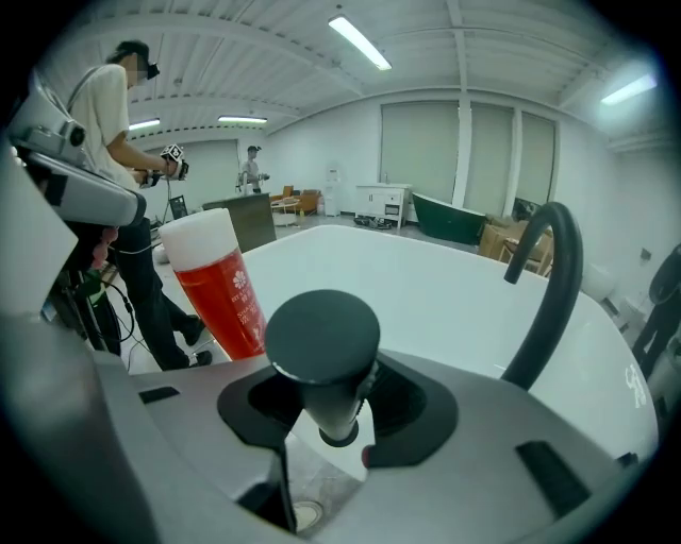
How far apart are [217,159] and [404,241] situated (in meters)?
6.321

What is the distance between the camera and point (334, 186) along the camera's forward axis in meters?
3.695

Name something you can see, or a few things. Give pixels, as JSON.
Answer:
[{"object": "red bottle", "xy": [218, 286]}, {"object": "black bent spout", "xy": [553, 277]}]

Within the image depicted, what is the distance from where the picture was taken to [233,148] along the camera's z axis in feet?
13.201

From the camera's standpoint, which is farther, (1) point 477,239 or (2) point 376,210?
(2) point 376,210

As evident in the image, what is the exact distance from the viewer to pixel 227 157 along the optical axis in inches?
158.41

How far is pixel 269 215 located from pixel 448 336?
70.23 inches

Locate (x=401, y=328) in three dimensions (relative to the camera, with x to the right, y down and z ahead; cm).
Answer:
(31.1, 30.8, 77.8)

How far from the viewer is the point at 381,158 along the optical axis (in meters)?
3.070

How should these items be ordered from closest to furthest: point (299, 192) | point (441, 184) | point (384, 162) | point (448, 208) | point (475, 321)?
point (475, 321)
point (448, 208)
point (441, 184)
point (384, 162)
point (299, 192)

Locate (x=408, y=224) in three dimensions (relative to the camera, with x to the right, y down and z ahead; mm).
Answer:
(1414, -961, 3214)

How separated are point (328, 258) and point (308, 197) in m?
3.816

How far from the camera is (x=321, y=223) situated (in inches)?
132.62

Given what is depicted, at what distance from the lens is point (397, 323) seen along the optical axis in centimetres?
78.6

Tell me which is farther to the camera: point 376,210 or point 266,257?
point 376,210

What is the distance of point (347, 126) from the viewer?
3043 mm

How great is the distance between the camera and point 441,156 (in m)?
2.405

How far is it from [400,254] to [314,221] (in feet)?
10.255
